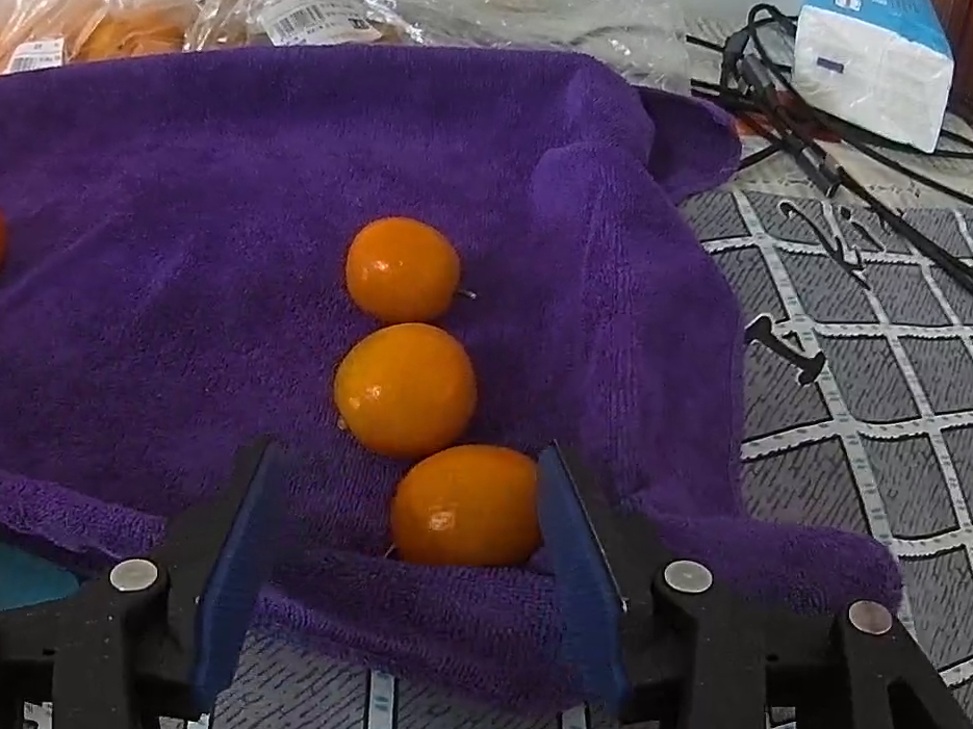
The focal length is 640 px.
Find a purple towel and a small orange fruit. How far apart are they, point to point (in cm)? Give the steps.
Purple towel: pixel (169, 311), depth ≈ 20.1 cm
Small orange fruit: pixel (406, 391), depth ≈ 14.7 cm
Offset across the image ≈ 8.0 cm
Depth offset = 20.1 - 14.7 = 5.4 cm
Total distance = √(offset across the image² + depth offset²) = √(8.0² + 5.4²) = 9.7 cm
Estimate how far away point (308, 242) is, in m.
0.219
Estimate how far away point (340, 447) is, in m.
0.165
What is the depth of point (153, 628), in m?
0.065
